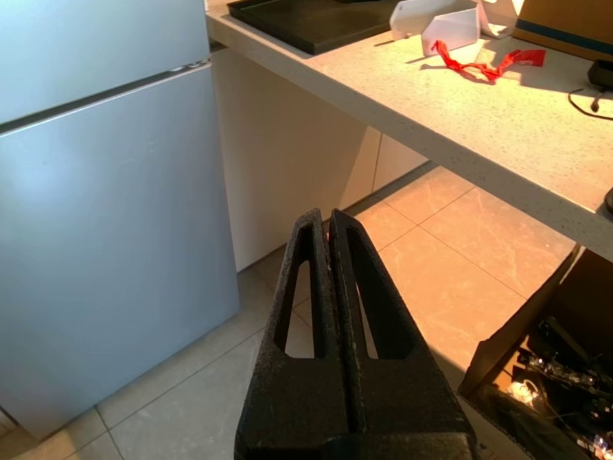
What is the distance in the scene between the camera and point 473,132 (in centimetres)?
53.4

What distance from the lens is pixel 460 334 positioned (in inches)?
50.49

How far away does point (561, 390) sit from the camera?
111.7cm

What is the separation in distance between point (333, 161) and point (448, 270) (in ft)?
1.73

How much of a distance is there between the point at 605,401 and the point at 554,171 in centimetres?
83.8

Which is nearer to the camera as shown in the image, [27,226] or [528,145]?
[528,145]

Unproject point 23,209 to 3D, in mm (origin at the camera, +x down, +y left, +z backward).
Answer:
(-34, 466, -707)

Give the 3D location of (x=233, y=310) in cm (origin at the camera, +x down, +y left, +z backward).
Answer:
(23.5, 21.3, -127.9)

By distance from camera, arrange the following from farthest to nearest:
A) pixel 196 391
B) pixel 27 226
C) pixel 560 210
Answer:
pixel 196 391 > pixel 27 226 > pixel 560 210

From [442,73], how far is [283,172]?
62.4cm

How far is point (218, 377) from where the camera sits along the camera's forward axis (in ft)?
3.88

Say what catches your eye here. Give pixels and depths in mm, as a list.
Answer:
- open box (590,374): 1078 mm
- lowest fridge panel (41,215): 733 mm

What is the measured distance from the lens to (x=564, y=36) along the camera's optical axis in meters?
0.71

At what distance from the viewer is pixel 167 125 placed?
0.81 meters

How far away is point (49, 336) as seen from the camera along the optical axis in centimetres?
87.9

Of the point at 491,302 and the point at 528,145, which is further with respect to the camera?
the point at 491,302

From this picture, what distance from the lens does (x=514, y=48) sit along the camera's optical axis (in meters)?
0.71

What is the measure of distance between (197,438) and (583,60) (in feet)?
3.60
